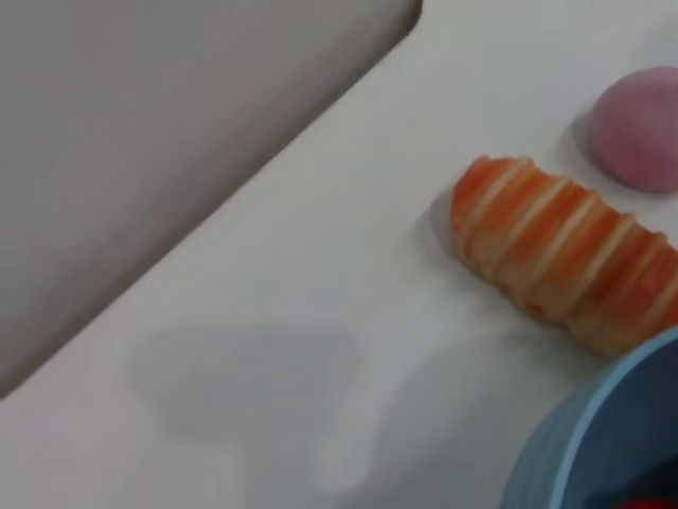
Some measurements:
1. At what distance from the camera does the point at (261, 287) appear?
31.9 cm
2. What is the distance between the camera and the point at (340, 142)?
35.9 cm
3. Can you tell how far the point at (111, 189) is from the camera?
30.9 cm
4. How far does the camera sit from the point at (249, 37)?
32.2 cm
